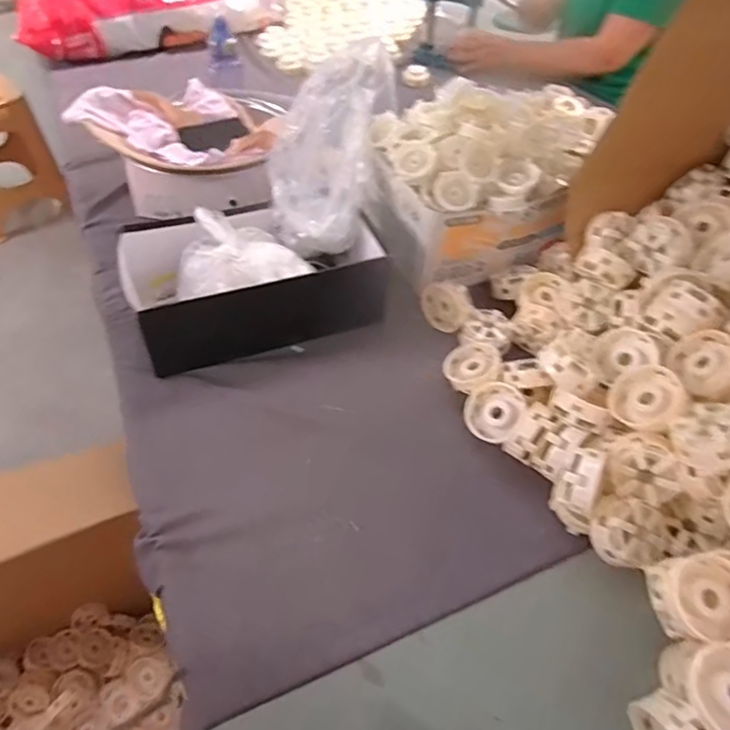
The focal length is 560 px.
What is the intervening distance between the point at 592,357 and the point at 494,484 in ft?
0.615

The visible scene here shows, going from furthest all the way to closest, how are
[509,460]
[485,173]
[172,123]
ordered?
[172,123]
[485,173]
[509,460]

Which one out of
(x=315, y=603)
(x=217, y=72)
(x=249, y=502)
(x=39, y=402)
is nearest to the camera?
(x=315, y=603)

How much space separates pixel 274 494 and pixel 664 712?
1.239 feet

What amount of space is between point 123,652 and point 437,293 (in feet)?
2.901

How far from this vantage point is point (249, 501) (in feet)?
1.937

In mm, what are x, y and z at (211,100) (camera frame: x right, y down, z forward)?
(-276, -472, 957)

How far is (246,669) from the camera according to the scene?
49.0 cm

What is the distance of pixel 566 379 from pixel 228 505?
38.7cm

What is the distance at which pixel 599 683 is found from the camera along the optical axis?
54.2 centimetres

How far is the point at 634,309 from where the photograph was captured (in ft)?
2.234

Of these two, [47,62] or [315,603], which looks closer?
[315,603]

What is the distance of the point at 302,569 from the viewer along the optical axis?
551 millimetres

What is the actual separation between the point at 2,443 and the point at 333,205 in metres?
1.398

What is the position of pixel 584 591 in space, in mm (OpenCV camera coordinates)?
(208, 217, 566)

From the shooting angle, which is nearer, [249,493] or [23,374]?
[249,493]

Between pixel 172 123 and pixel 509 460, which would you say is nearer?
pixel 509 460

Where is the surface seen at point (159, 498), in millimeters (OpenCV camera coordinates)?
(-220, 141, 580)

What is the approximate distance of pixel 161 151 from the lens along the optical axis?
2.729 ft

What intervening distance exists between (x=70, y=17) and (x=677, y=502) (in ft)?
4.995

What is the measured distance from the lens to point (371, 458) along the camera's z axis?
64.4 centimetres

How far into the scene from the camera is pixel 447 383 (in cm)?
72.0

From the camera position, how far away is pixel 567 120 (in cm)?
111.3
